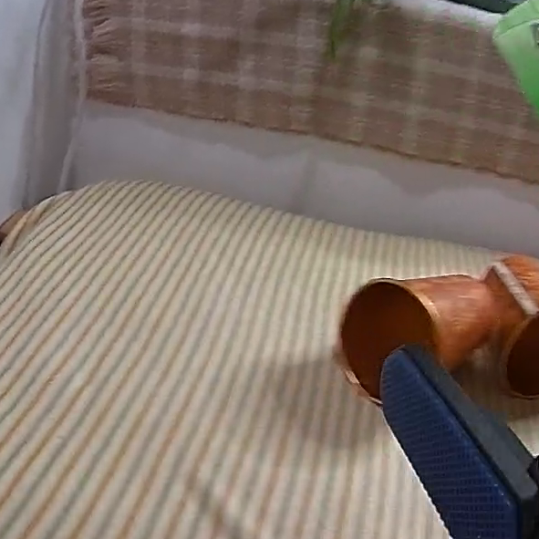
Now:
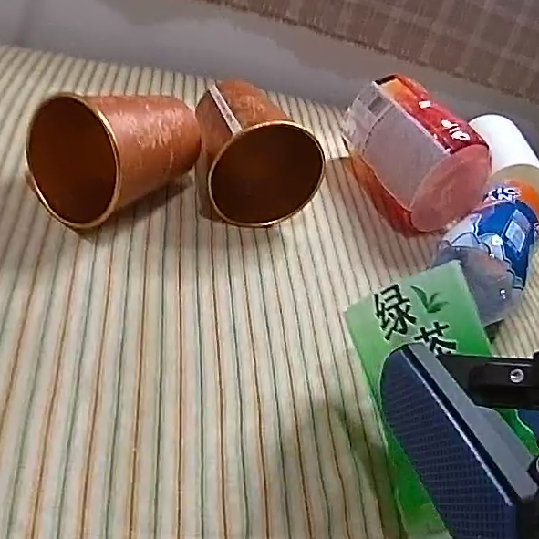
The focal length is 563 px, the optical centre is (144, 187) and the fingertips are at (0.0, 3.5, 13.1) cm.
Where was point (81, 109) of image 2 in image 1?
[402, 295]
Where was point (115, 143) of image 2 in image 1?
[437, 329]
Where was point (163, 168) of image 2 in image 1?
[466, 348]
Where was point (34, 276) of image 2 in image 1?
[351, 455]
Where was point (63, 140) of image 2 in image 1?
[381, 324]
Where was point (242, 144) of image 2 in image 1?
[537, 323]
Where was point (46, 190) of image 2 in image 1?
[358, 370]
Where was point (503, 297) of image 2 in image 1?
out of view
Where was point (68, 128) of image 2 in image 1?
[388, 312]
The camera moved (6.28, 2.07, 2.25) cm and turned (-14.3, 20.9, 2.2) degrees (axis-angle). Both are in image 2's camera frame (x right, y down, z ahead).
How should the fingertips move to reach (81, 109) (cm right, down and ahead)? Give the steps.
Same point in image 1: (402, 295)
Lens distortion: too large to triangulate
Estimated depth ≈ 30.5 cm
Right of the camera = (x − centre x) × depth ÷ focal length = (81 − 144) × 30.5 ÷ 563 = -3.4 cm
Down from the camera = (y − centre y) × depth ÷ focal length = (109 − 187) × 30.5 ÷ 563 = -4.2 cm
Offset = (right, down, depth) − fingertips = (-3.4, -4.2, 30.5) − (0.0, 3.5, 13.1) = (-3.4, -7.7, 17.4) cm
If I closed now, would that point be between the fingertips? no
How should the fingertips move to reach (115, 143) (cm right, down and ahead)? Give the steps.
Same point in image 1: (437, 329)
Lens distortion: too large to triangulate
Estimated depth ≈ 27.2 cm
Right of the camera = (x − centre x) × depth ÷ focal length = (115 − 144) × 27.2 ÷ 563 = -1.4 cm
Down from the camera = (y − centre y) × depth ÷ focal length = (143 − 187) × 27.2 ÷ 563 = -2.1 cm
Offset = (right, down, depth) − fingertips = (-1.4, -2.1, 27.2) − (0.0, 3.5, 13.1) = (-1.4, -5.6, 14.1) cm
If I closed now, would that point be between the fingertips? no
